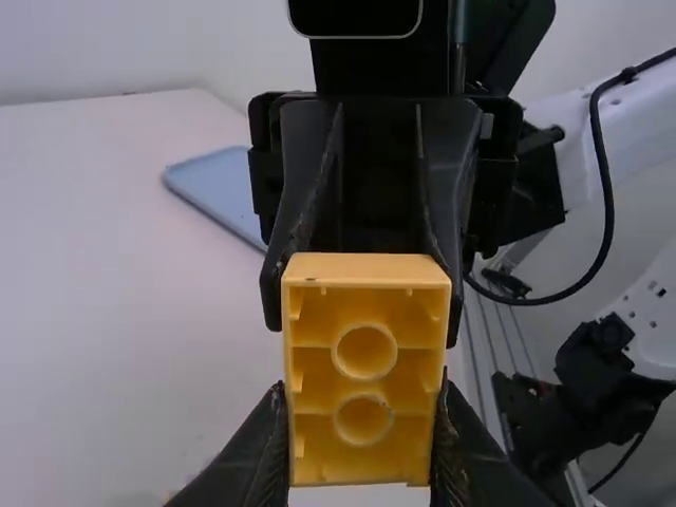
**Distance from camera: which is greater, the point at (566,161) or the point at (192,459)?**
the point at (192,459)

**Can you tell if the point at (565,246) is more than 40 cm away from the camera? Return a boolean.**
true

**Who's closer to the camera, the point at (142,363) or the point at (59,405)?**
the point at (59,405)

